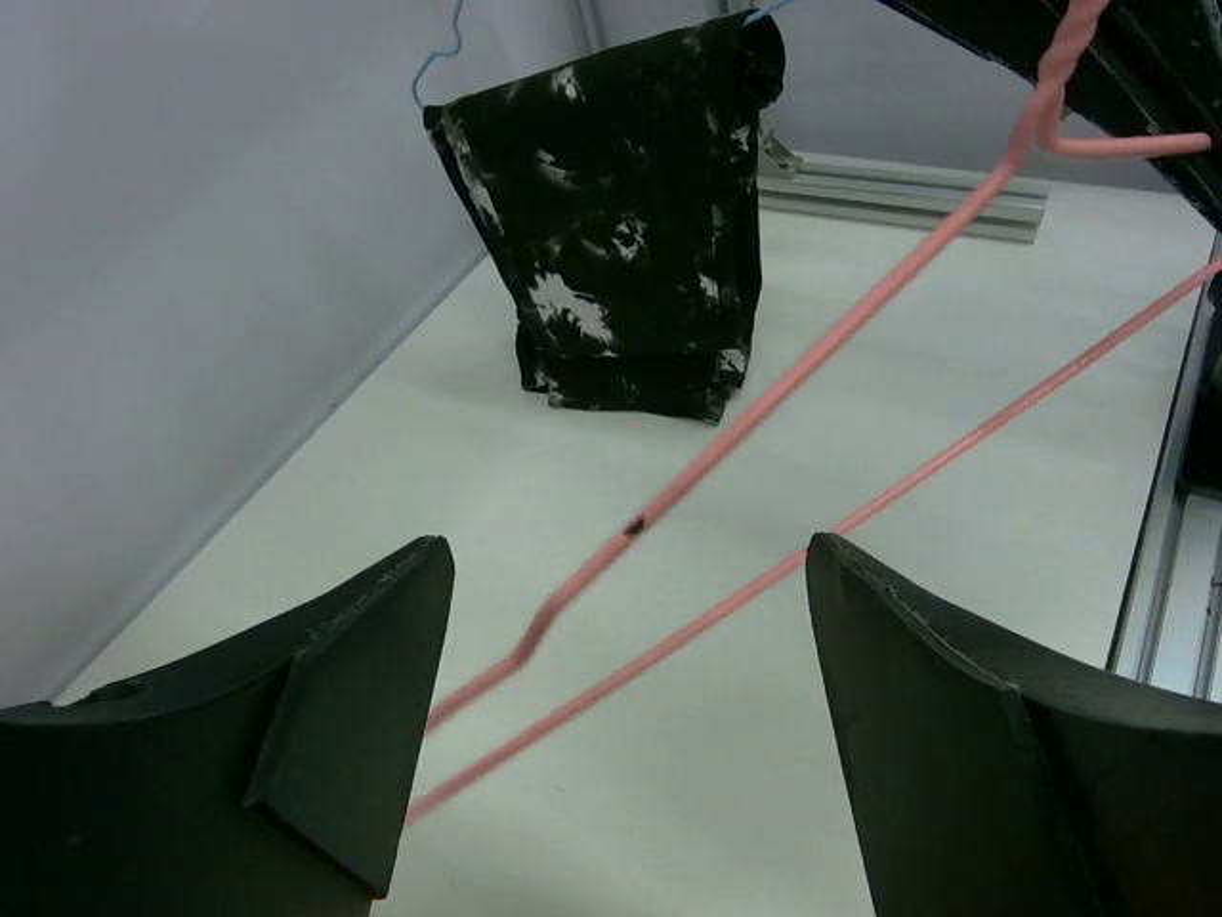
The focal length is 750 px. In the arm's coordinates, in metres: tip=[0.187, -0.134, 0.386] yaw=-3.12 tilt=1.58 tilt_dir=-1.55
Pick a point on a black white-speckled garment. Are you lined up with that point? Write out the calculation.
Black white-speckled garment: pixel (621, 211)
Where the gripper would land if it went straight down: (779, 904)
Offset right in the image ~ -0.046 m
Offset up in the image ~ 0.411 m
Image right, in the arm's axes = (cos(yaw), sin(yaw)) = (cos(-3.12), sin(-3.12)) = (-1.000, -0.022)
Image up, in the arm's axes = (-sin(yaw), cos(yaw)) = (0.022, -1.000)
Move = offset right * image right + offset up * image up = -0.046 * (-1.000, -0.022) + 0.411 * (0.022, -1.000) = (0.055, -0.410) m
New position = tip + move = (0.187, -0.134) + (0.055, -0.410) = (0.242, -0.544) m
Distance to move = sqrt(0.055**2 + (-0.410)**2) = 0.414 m
Lined up (within 0.02 m)? 0.414 >= 0.02, so no
